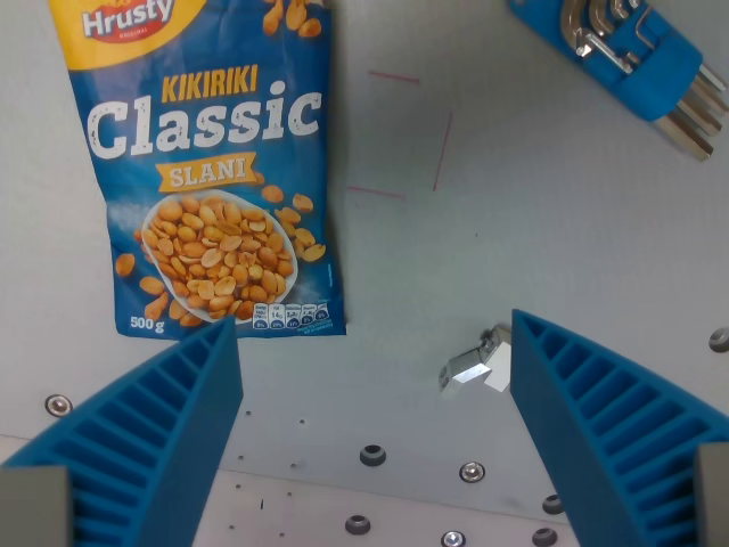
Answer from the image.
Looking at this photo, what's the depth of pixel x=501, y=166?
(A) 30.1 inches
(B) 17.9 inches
(B) 17.9 inches
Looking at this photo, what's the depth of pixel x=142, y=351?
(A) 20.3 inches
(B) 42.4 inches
(A) 20.3 inches
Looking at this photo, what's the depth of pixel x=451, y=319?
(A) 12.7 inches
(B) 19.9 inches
(B) 19.9 inches
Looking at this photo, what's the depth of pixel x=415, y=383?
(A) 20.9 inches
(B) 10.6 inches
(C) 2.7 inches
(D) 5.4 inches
(A) 20.9 inches
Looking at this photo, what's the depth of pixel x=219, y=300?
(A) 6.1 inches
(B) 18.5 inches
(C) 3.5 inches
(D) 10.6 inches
(B) 18.5 inches
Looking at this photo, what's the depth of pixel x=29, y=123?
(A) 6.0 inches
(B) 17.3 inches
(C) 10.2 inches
(B) 17.3 inches
